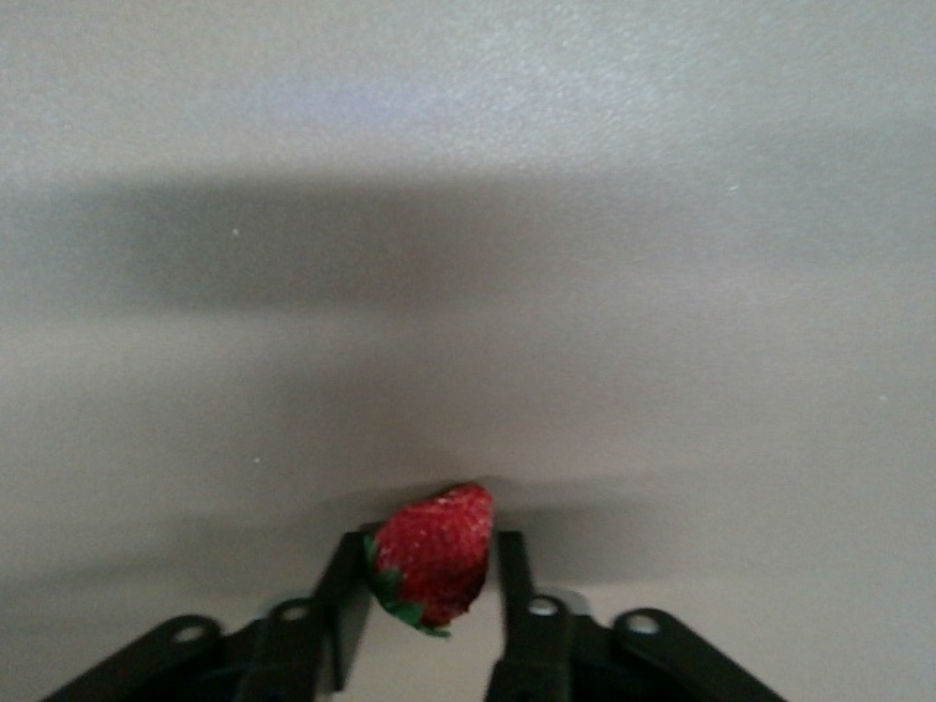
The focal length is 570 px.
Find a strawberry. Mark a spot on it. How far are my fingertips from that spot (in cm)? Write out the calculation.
Where the fingertips would meet: at (434, 559), depth: about 16.4 cm
Strawberry: at (427, 556), depth: about 13.3 cm
Forward = object depth - fingertip depth = 13.3 - 16.4 = -3.1 cm
Right of the fingertips: about 0.0 cm
Down from the fingertips: about -1.2 cm
Distance = sqrt(forward^2 + right^2 + down^2) = sqrt((-3.1)^2 + 0.0^2 + (-1.2)^2) = 3.3 cm
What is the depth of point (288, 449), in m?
0.143
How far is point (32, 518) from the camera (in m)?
0.147
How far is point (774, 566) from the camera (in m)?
0.161
